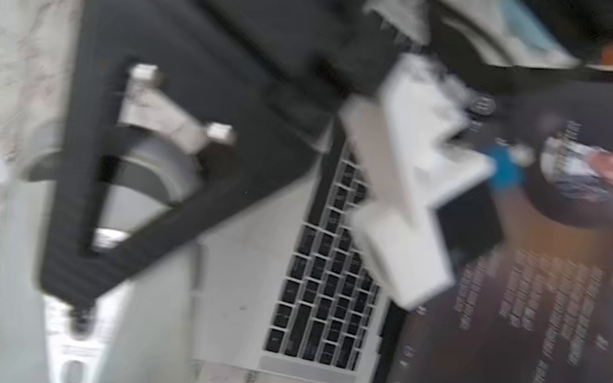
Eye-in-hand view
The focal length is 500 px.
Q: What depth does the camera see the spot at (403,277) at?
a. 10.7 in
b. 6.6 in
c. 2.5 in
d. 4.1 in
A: b. 6.6 in
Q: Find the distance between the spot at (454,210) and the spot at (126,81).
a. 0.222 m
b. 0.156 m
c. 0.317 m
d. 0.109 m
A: d. 0.109 m
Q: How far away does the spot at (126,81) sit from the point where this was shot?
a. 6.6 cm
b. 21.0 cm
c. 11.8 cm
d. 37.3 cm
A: c. 11.8 cm
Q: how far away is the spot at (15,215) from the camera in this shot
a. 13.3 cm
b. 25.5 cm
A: a. 13.3 cm
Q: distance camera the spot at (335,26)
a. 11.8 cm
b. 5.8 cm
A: a. 11.8 cm
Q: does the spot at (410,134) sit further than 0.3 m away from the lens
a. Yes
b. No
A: b. No
